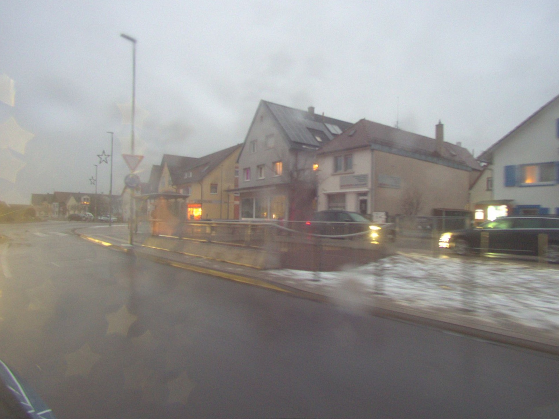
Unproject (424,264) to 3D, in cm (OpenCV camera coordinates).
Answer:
(423, 155, 997)

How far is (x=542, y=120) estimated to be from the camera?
17748 millimetres

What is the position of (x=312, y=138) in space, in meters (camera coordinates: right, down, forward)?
(3.24, -6.82, 34.16)

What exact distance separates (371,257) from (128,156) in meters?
10.4

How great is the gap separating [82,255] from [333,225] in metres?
9.25

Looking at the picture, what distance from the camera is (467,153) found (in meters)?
38.0

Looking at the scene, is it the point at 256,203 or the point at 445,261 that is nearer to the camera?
the point at 445,261

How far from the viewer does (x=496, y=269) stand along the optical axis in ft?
28.0

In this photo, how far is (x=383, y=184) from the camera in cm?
2519

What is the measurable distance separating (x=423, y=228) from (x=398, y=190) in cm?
362

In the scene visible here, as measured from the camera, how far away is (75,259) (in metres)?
11.4

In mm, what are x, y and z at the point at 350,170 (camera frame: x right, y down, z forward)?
(5494, -2956, 26752)

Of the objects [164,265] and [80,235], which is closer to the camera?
[164,265]

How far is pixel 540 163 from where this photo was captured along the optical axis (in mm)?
17948

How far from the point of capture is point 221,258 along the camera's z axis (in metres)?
9.47

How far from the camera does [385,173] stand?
25479mm

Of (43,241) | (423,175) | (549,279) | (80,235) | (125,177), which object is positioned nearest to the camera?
(549,279)

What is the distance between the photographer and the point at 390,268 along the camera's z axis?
9901 mm

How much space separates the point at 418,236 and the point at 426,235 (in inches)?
19.3

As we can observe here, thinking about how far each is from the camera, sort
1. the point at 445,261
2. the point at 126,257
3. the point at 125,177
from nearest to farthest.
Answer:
the point at 445,261 < the point at 126,257 < the point at 125,177

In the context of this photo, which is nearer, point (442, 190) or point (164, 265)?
point (164, 265)

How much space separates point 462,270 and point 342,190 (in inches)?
725

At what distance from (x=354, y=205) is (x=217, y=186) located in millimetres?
30304
